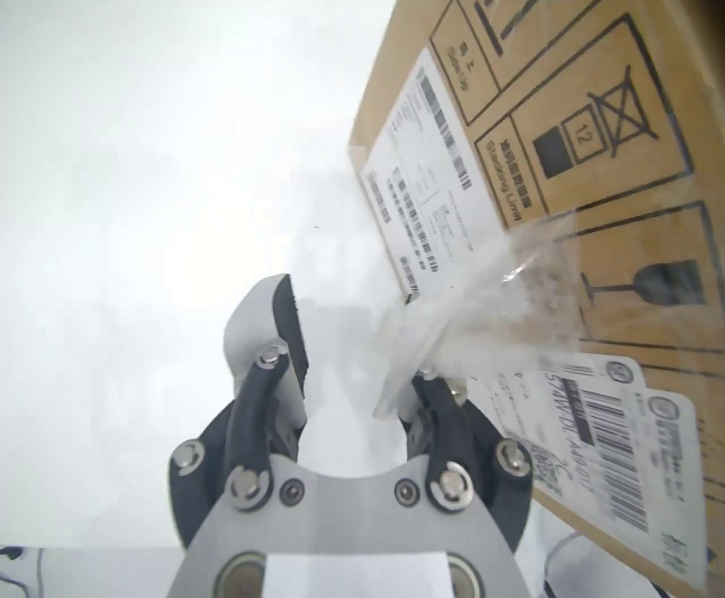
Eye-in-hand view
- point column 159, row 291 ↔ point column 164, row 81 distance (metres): 0.134
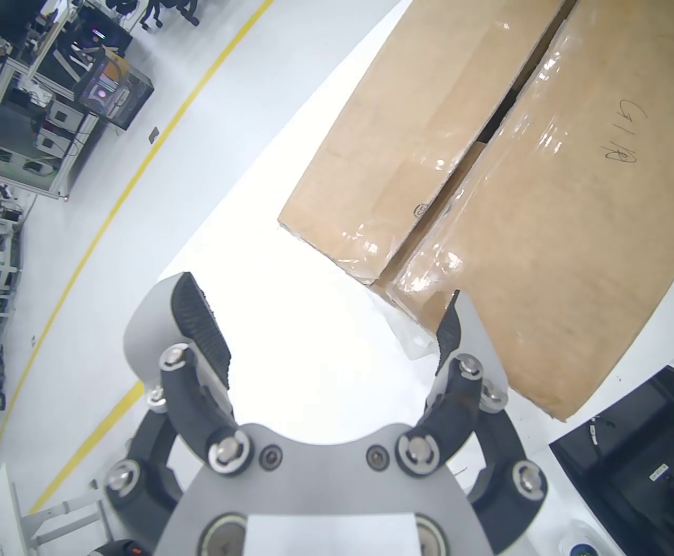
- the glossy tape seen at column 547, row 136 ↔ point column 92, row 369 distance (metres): 2.647
